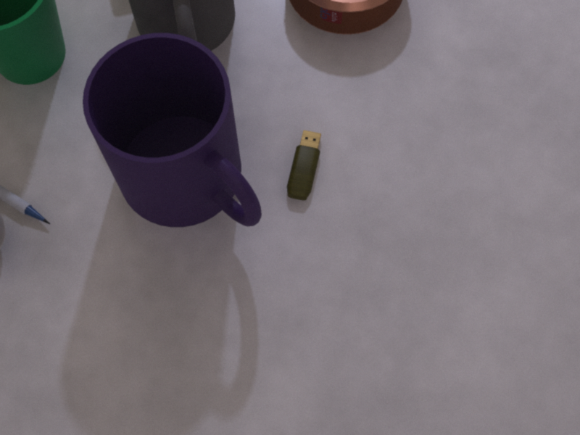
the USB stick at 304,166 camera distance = 53.3cm.
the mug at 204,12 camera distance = 53.2cm.
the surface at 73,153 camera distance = 54.7cm.
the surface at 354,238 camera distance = 52.4cm.
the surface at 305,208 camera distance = 53.2cm.
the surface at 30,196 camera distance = 53.6cm.
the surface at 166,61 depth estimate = 48.8cm.
